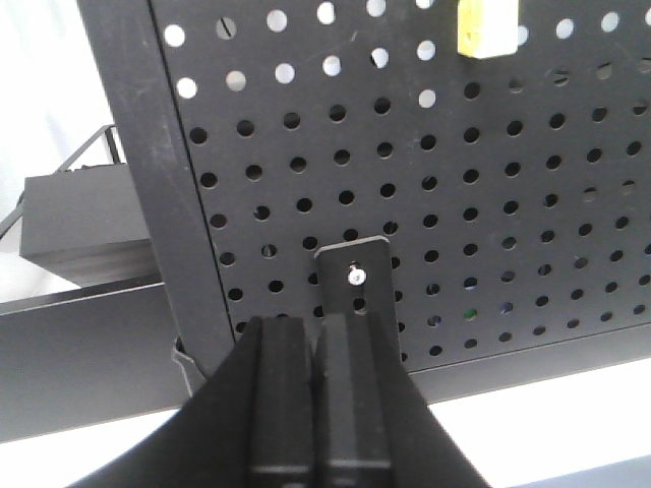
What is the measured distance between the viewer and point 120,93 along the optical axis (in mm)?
158

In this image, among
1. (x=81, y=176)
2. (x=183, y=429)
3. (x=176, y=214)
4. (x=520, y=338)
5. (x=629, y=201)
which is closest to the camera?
(x=183, y=429)

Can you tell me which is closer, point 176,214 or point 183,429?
point 183,429

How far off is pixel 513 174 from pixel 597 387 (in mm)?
120

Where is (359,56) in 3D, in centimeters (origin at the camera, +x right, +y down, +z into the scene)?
(1.5, -5.4, 16.4)

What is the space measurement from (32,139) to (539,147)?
89.8 cm

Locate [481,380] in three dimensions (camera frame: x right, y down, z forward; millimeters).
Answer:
(77, 73, 230)

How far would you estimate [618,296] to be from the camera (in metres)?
0.22

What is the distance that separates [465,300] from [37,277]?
0.23 m

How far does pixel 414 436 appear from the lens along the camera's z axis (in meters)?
0.07

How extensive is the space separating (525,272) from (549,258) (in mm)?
11

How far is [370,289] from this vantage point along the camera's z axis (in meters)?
0.20

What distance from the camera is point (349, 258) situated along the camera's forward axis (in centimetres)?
19.2

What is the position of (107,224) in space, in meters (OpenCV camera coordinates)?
(-0.093, 0.001, 0.227)

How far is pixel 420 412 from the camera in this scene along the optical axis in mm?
76

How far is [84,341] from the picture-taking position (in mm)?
229

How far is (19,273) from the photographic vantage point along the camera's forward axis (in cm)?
27.8

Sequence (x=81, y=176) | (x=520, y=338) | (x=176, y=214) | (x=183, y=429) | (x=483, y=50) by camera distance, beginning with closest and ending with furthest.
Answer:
(x=183, y=429) < (x=483, y=50) < (x=176, y=214) < (x=520, y=338) < (x=81, y=176)

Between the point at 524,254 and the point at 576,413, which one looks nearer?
the point at 524,254

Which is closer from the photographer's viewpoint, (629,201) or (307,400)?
(307,400)

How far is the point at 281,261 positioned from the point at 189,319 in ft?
0.14

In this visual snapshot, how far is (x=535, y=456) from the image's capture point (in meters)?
0.22
